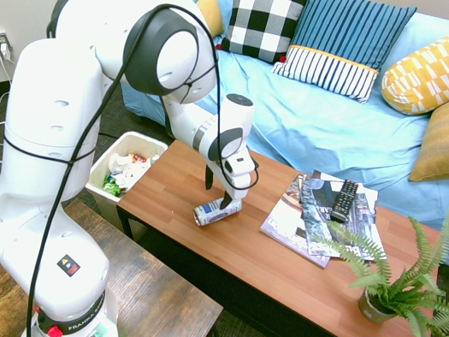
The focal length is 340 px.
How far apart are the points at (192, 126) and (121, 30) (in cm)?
40.6
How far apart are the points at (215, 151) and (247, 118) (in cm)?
12.0
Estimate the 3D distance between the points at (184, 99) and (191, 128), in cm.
18.6
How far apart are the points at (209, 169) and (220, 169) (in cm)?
8.3
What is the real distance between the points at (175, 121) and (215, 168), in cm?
22.2
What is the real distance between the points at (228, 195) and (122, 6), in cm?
63.3
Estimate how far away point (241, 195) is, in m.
0.888
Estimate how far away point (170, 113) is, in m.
0.782
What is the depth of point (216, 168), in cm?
95.4
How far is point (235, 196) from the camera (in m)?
0.883
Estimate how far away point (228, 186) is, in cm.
90.9
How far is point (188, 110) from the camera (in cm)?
80.7
